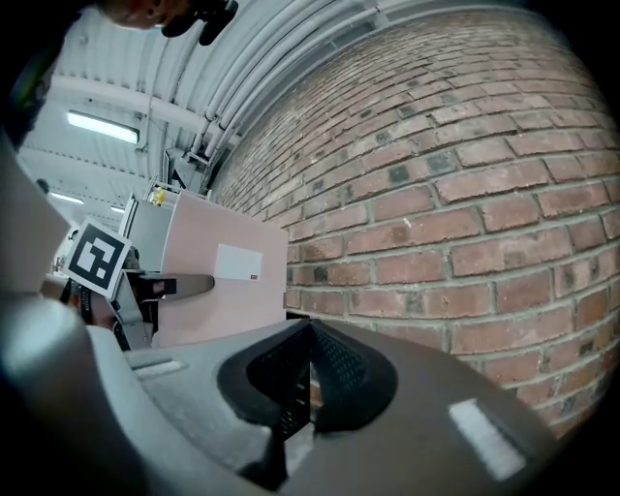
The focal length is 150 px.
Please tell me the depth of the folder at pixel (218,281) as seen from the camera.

0.211 m

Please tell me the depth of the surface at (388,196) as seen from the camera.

0.253 m

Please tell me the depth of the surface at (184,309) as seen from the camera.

0.164 m

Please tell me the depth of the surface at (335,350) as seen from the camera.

0.075 m

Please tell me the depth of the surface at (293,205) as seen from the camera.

0.439 m

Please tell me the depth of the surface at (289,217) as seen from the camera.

0.440 m

